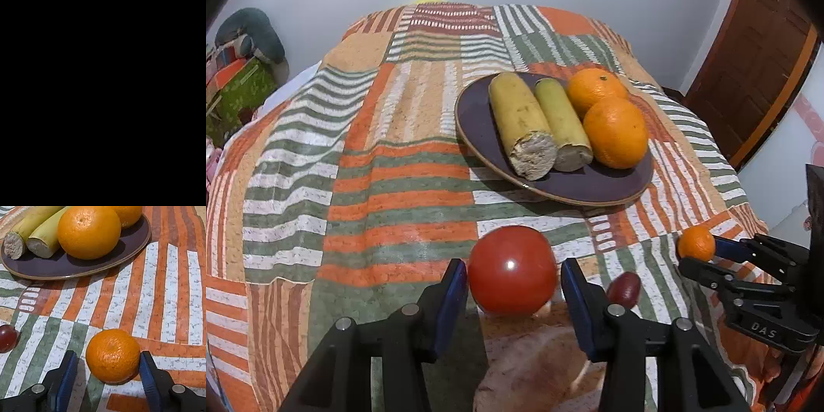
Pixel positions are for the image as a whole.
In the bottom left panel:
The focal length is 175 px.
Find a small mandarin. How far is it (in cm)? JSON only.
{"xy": [113, 352], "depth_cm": 10.5}
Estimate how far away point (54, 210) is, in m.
0.20
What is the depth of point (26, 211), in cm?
28.6
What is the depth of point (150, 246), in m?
0.17
